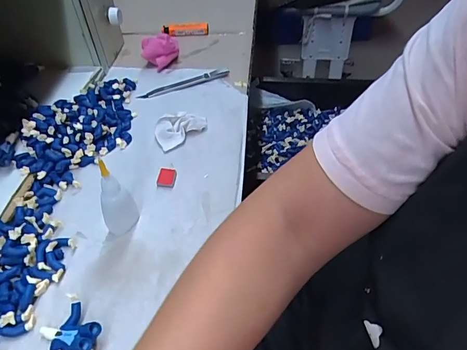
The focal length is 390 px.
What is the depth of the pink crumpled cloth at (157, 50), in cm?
59.5
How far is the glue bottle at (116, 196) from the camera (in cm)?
36.4
